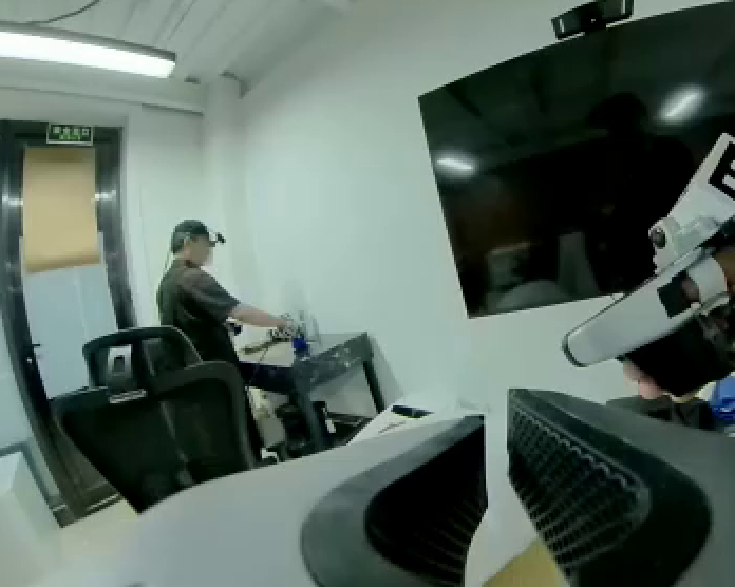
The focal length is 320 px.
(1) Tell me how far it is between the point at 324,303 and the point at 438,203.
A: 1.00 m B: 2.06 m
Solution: A
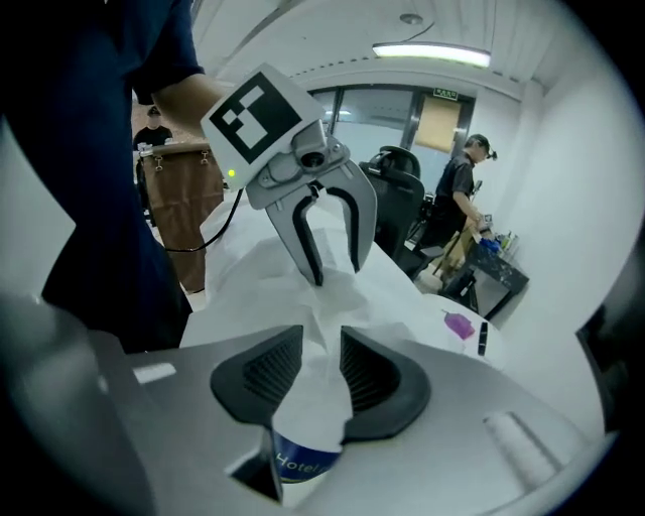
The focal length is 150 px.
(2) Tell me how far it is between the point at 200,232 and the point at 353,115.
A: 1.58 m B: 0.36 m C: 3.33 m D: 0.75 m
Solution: C
